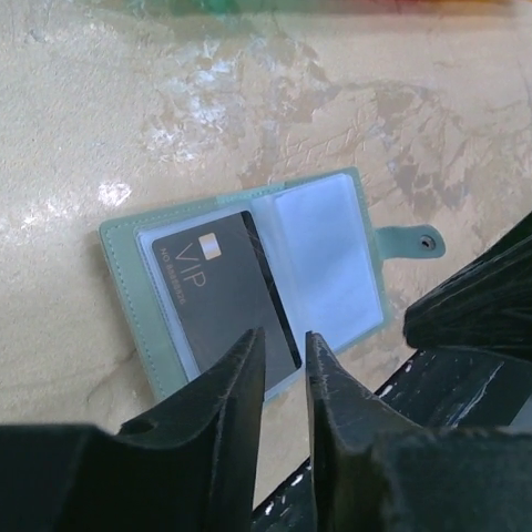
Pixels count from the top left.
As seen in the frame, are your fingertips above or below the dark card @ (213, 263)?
Below.
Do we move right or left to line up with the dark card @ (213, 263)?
Left.
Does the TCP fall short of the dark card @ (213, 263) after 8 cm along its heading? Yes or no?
No.
